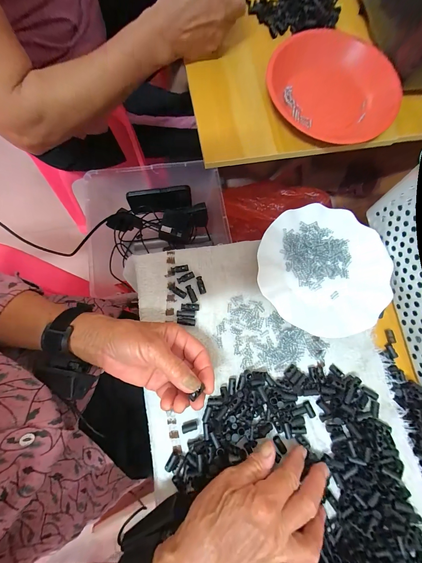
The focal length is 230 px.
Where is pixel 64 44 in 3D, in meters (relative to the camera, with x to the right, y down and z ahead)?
(-0.247, -0.399, 0.388)

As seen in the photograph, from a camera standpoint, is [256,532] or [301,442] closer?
[256,532]

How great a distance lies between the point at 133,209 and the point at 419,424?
0.69 metres

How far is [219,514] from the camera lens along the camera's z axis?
20.6 centimetres

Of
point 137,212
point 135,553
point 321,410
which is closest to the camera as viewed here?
point 135,553

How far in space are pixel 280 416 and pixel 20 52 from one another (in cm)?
53.6

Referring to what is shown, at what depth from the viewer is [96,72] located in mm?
309

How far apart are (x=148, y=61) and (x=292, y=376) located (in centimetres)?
46.1

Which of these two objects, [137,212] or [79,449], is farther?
[137,212]

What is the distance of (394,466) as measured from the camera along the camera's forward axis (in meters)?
0.27

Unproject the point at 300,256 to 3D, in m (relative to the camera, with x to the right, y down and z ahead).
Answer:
(0.128, -0.037, 0.331)

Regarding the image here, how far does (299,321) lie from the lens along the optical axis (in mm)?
301

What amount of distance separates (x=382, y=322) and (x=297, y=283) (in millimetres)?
136

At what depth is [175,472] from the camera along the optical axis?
270mm

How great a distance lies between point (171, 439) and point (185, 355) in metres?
0.11

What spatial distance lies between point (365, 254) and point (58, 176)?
686 mm

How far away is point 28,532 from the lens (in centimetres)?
26.7

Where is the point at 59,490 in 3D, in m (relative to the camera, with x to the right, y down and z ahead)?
(-0.190, 0.262, 0.288)

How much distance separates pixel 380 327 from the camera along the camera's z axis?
32.9 centimetres

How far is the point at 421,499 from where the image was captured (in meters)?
0.26

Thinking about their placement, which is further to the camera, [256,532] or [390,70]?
[390,70]

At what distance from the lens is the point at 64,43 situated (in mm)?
387

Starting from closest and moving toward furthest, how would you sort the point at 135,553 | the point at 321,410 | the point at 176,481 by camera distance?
the point at 135,553 → the point at 176,481 → the point at 321,410
